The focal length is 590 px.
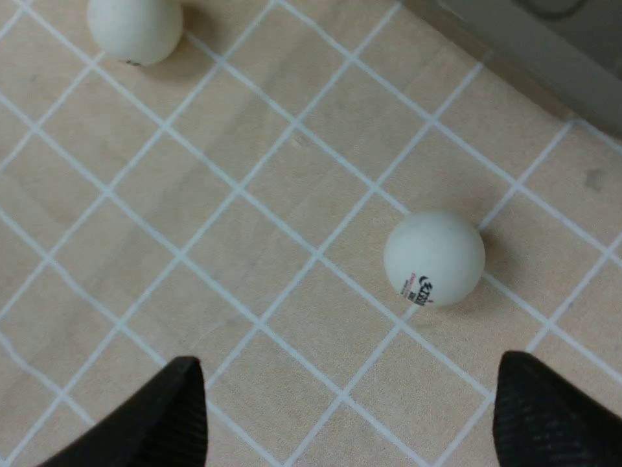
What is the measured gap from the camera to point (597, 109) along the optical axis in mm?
168

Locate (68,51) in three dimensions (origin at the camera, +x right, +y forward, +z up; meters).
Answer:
(-0.116, 0.289, 0.087)

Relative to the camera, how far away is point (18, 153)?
0.28 meters

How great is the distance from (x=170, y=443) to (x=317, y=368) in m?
0.16

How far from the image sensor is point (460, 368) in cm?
24.7

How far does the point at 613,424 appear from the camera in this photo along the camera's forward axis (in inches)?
3.33

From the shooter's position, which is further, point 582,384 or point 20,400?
point 20,400

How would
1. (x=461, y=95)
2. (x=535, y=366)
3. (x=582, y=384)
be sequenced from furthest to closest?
1. (x=461, y=95)
2. (x=582, y=384)
3. (x=535, y=366)

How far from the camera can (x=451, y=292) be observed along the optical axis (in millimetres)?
218

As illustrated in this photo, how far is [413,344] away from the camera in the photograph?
0.25 m

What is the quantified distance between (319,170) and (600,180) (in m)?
0.12

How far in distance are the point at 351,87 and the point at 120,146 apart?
111 millimetres

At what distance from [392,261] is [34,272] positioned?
0.16 m

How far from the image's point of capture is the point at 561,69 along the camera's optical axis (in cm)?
17.1

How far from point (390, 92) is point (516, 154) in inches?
2.47

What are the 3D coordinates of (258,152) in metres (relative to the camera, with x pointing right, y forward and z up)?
(-0.024, 0.271, 0.037)

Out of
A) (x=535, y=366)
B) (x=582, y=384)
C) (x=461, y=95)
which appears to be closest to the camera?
(x=535, y=366)

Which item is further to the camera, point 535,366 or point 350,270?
point 350,270

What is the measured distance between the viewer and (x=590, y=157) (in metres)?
0.26

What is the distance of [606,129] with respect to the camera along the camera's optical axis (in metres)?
0.17

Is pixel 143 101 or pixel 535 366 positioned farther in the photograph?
pixel 143 101

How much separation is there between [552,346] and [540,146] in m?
0.09

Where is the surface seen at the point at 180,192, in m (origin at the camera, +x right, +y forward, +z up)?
(-0.060, 0.272, 0.019)
